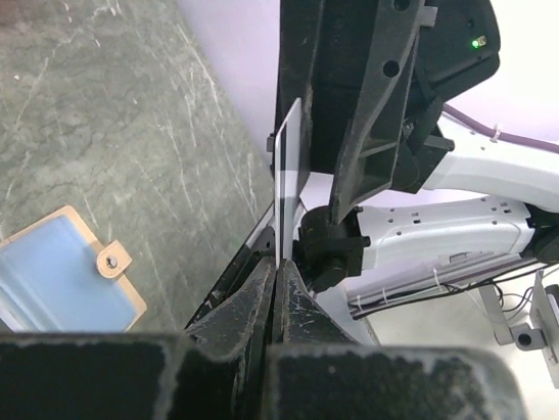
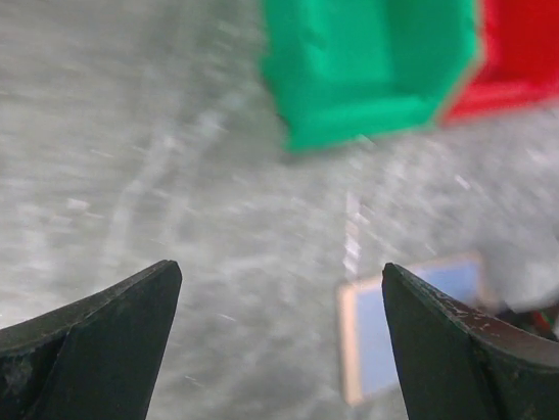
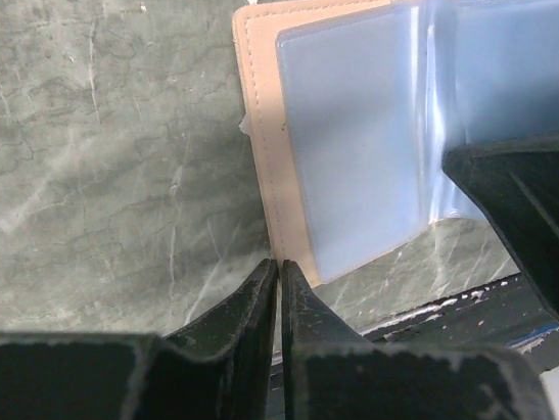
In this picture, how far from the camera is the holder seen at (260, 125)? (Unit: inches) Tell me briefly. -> I'd say 5.6 inches.
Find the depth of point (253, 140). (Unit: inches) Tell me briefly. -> It's about 5.7 inches away.
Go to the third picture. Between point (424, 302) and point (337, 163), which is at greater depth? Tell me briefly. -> The farther one is point (424, 302).
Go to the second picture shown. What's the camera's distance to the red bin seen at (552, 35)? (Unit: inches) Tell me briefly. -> Depth: 12.1 inches.
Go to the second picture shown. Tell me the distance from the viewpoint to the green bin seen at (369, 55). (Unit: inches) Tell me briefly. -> It's roughly 11.9 inches from the lens.
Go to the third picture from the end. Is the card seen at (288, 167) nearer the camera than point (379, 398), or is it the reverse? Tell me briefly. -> The closer one is point (379, 398).
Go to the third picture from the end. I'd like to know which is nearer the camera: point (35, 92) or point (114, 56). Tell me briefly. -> Point (35, 92) sits closer.
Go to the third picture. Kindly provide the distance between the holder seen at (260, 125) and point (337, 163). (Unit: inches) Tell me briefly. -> 1.4 inches
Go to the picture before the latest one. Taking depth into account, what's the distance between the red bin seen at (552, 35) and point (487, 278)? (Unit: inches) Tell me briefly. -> It comes to 8.7 inches.
